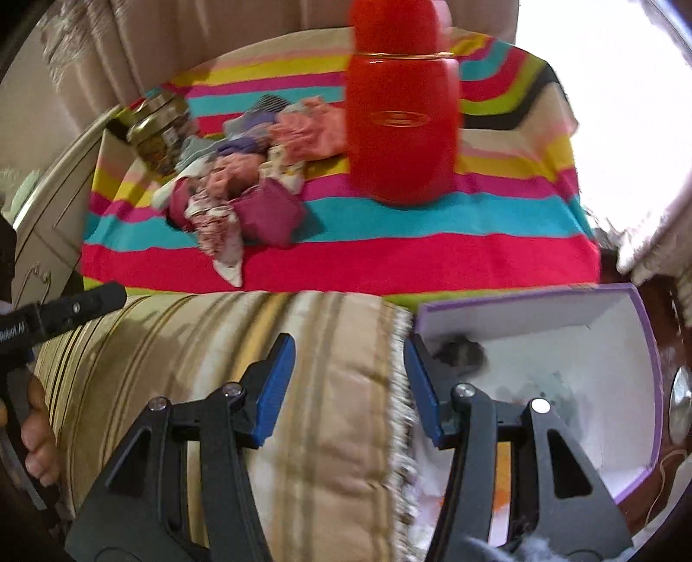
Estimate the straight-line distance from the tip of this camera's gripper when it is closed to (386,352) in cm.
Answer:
5.4

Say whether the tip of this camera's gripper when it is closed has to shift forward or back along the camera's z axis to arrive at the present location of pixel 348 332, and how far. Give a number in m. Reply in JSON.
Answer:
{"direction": "forward", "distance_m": 0.042}

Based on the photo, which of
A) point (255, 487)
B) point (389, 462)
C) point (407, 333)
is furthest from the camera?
point (407, 333)

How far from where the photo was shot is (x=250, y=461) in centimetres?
10.0

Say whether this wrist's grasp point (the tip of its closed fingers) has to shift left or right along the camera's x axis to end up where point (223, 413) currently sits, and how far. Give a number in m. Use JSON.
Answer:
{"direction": "left", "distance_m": 0.038}

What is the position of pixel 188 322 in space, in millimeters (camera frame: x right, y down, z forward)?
(-117, 37, 165)

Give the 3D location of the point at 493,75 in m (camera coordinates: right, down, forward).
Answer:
(0.287, -0.392, 0.369)

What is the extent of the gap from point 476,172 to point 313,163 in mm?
227

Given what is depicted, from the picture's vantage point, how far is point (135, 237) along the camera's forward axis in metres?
0.342

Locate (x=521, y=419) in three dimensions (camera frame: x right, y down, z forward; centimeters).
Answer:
(5.3, 4.6, 6.0)

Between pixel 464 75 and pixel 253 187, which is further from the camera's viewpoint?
pixel 464 75

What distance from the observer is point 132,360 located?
0.448 feet

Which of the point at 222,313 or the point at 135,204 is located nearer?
the point at 222,313

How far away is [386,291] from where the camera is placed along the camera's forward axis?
0.242 metres

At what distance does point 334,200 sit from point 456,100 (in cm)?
17.9

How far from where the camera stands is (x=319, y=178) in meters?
0.336

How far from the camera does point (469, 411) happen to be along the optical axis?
6.4 centimetres

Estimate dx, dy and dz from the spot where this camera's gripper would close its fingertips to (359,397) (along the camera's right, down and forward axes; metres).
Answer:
(0.004, 0.036, 0.012)

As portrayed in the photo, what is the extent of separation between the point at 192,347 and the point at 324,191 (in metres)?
0.240

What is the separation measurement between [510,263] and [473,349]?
0.353 feet

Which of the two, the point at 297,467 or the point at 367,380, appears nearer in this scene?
the point at 297,467

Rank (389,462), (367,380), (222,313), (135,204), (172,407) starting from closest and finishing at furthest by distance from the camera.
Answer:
(172,407) → (389,462) → (367,380) → (222,313) → (135,204)

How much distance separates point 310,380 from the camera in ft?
0.454

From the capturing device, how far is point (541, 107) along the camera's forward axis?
270 millimetres

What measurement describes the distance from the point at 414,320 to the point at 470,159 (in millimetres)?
264

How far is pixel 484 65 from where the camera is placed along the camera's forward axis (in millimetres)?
380

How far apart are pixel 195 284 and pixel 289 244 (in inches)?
4.87
